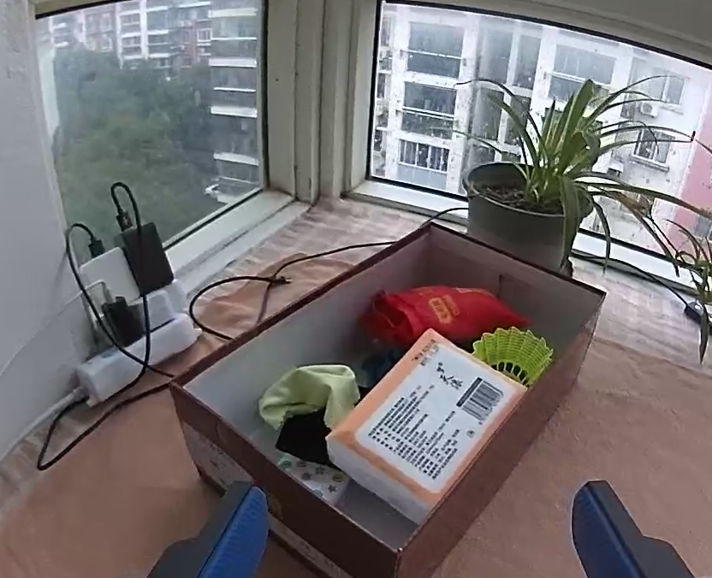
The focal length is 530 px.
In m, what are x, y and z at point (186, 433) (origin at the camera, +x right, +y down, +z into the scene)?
(-0.121, 0.098, 0.348)

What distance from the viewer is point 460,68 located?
0.68m

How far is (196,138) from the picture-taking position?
626mm

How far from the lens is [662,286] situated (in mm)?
635

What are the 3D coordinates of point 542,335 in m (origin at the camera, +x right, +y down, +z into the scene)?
(0.180, 0.043, 0.484)

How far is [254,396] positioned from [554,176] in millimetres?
402

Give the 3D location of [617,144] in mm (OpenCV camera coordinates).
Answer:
(322, -191, 591)

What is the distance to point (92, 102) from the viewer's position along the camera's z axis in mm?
465

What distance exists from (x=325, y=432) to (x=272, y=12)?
0.56 meters

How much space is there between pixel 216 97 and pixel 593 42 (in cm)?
47.9

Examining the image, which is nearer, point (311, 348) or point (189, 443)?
point (189, 443)

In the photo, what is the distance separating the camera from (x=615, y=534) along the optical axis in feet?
0.26

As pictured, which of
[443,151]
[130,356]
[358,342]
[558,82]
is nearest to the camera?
[130,356]

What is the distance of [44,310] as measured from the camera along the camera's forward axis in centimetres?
39.9

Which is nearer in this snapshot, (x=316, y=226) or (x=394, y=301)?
(x=394, y=301)

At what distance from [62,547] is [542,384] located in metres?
0.38

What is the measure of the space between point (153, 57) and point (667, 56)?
23.76 inches

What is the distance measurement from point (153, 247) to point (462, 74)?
18.24 inches

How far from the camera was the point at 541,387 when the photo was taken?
34.2 cm

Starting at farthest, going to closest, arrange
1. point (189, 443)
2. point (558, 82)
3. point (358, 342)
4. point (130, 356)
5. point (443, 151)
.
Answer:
point (443, 151) → point (558, 82) → point (358, 342) → point (130, 356) → point (189, 443)

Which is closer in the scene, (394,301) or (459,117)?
(394,301)

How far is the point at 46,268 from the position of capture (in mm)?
394

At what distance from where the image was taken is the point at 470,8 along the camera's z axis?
0.63 meters
